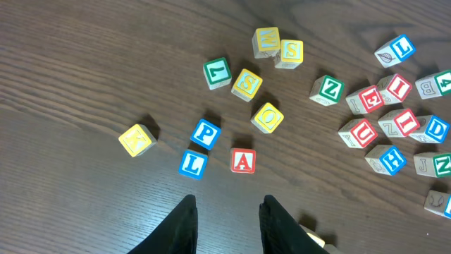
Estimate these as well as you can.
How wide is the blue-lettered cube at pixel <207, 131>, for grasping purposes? Maybe 3.1cm.
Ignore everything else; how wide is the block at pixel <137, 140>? 3.4cm, roughly.
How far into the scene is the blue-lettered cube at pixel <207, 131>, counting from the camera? Roughly 28.7cm.
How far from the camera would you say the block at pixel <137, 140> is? Its depth is about 28.0cm.
